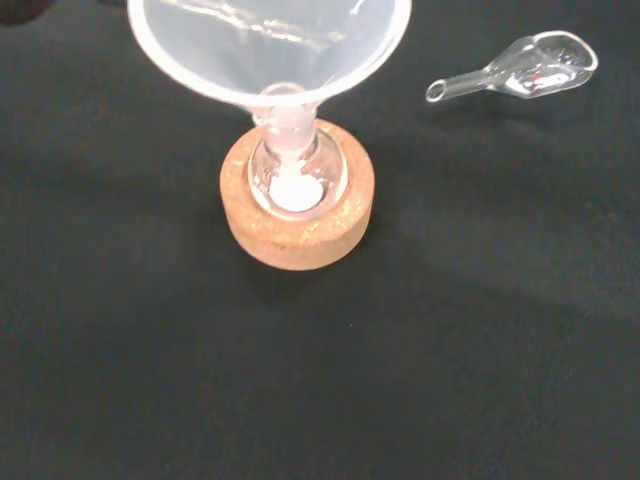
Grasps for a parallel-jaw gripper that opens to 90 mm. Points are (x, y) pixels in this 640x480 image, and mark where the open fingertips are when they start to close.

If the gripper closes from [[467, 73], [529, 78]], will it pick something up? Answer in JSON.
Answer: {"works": false, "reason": "finger_hits_object"}

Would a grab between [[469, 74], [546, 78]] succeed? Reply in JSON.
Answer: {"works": false, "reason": "too_narrow"}

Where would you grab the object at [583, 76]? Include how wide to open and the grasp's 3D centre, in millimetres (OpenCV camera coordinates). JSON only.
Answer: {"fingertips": [[494, 48], [522, 105]], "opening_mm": 46, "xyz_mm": [112, -100, 372]}

